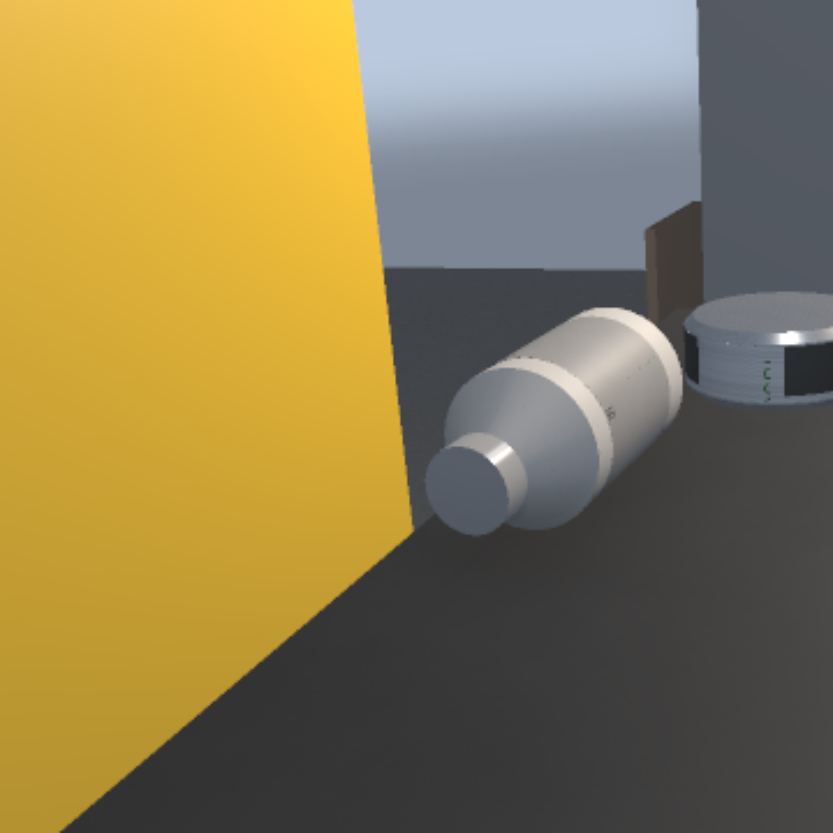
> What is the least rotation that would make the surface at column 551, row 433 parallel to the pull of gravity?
approx. 26 deg
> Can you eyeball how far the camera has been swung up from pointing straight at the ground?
approx. 72 deg
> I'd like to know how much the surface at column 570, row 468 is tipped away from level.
approx. 88 deg
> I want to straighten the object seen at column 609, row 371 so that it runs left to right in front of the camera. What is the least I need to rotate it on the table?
approx. 58 deg
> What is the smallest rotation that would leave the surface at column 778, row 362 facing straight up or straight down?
approx. 90 deg
